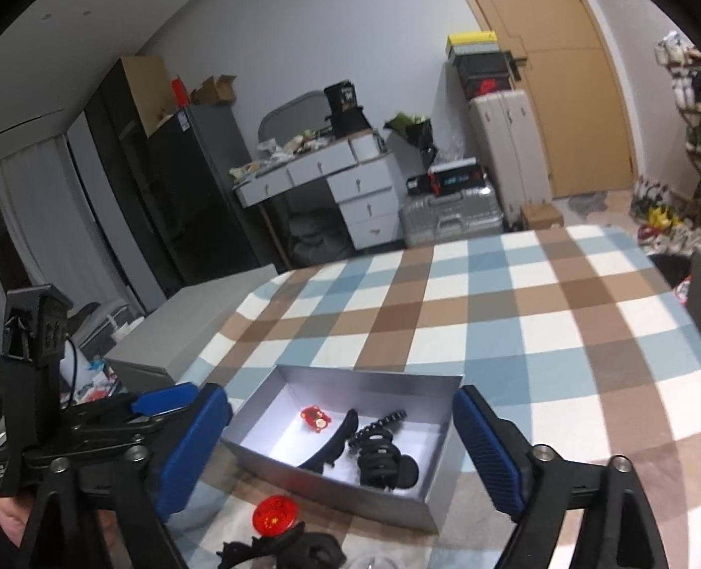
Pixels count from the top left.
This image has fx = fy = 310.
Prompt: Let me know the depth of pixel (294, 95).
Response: roughly 6 feet

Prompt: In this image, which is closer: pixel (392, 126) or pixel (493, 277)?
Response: pixel (493, 277)

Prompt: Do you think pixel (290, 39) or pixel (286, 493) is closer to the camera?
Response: pixel (286, 493)

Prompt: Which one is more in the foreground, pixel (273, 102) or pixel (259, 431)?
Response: pixel (259, 431)

